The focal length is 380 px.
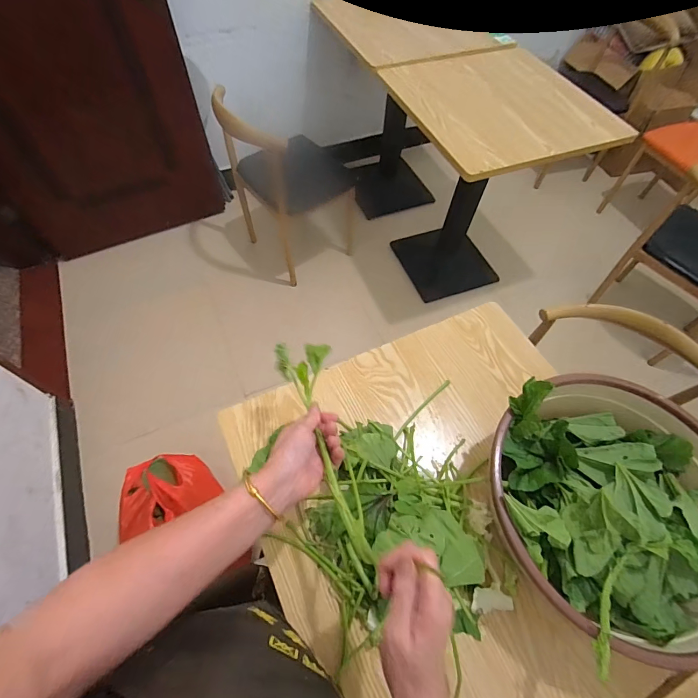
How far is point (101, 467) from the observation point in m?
1.443

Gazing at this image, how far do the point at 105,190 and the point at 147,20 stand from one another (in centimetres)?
63.8

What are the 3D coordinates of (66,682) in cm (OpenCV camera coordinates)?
(-18.6, 22.0, 25.0)

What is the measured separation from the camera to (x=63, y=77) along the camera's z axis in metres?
1.284

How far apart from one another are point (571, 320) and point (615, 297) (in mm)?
199

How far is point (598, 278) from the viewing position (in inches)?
72.80

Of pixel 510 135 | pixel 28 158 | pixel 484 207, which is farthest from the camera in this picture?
pixel 484 207

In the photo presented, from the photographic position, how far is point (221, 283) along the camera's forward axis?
1640mm

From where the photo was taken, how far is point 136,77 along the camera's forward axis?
1.321 metres

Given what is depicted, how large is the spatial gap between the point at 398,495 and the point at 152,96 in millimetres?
1626

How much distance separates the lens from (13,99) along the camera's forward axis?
125.7cm

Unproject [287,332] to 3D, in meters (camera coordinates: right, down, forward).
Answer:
(-0.272, -0.072, 1.671)

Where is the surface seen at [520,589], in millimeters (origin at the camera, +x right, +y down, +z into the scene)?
(235, 330, 520)

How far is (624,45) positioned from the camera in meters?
1.840

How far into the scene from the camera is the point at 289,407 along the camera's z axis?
0.651 meters

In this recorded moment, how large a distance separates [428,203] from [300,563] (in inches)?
71.54

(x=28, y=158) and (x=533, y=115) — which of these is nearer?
(x=533, y=115)

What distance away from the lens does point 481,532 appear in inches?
21.26

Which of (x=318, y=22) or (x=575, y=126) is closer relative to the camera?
(x=575, y=126)

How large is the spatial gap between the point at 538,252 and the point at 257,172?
1.505 m

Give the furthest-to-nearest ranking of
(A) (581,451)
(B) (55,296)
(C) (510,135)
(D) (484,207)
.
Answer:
(D) (484,207), (B) (55,296), (C) (510,135), (A) (581,451)

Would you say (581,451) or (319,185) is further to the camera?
(319,185)

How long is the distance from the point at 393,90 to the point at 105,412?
5.070 feet
